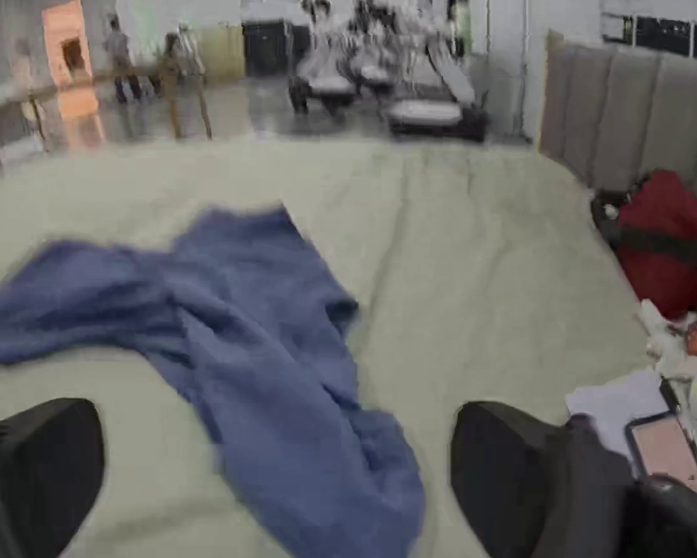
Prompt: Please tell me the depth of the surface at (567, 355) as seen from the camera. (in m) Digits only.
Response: 0.370

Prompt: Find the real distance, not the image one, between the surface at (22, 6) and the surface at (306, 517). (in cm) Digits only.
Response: 908.2

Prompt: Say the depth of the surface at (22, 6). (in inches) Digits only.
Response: 143.6

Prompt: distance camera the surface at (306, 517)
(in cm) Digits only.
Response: 22.4

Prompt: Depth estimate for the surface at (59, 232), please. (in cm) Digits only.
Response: 54.3

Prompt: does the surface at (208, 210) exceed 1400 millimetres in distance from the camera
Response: No.

